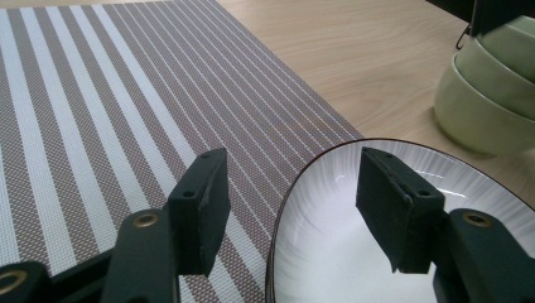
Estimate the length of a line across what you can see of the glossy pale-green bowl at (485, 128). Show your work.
Physical size ~ 9.6 cm
Edge pixels: (439, 86), (520, 152)
Apparent size = sqrt((520 - 439)**2 + (152 - 86)**2) = 104 px
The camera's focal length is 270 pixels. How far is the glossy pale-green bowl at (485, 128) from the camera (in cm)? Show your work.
Distance from the camera = focal length * physical size / apparent size = 270 * 9.6 / 104 = 24.9 cm
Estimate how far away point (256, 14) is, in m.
0.398
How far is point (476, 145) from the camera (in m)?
0.271
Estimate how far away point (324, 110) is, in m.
0.281
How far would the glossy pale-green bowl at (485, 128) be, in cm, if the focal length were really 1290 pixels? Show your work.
Distance from the camera = focal length * physical size / apparent size = 1290 * 9.6 / 104 = 119.1 cm
